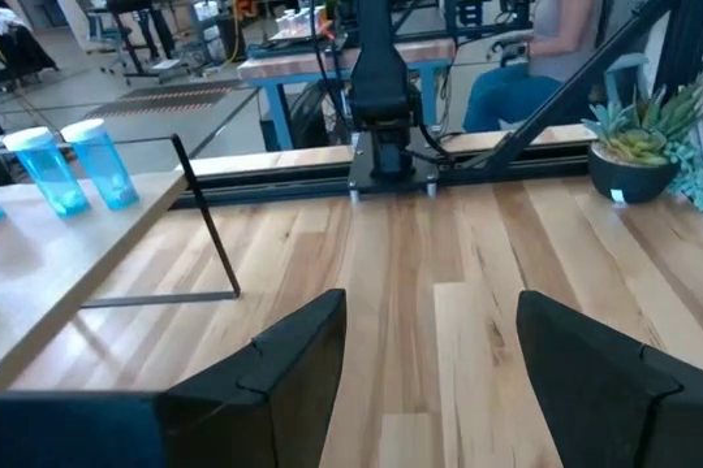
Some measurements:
Prompt: Relative to where the hand is now, is the white cap near <29, 138> left or right?
Response: left

Prompt: Work out how much the end effector should move sideways and vertically to point at the bottle near <83, 134>. Answer in mm.
Response: 232 mm left and 24 mm up

Prompt: For alignment with the white cap near <29, 138>, how much vertical motion in the tool frame does the gripper need? Answer in mm.
Response: 22 mm up

Prompt: how much further forward from the jaw tips to the bottle near <83, 134>
Answer in mm.
Response: 201 mm

Prompt: Quick check: fingertips to the white cap near <29, 138>, along the approach axis, how far? Answer in mm.
Response: 194 mm

